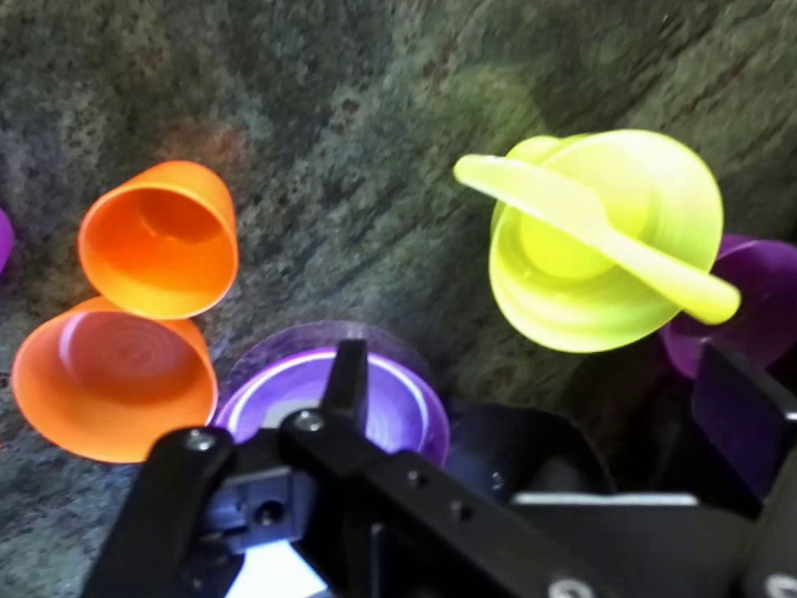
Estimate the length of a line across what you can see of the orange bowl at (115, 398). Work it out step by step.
True size ≈ 12.1 cm
Edge pixels: (33, 428), (197, 330)
Size in the image = sqrt((197 - 33)^2 + (428 - 330)^2) = 191 px
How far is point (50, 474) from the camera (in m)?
0.47
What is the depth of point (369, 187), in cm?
40.4
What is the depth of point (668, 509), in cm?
9.6
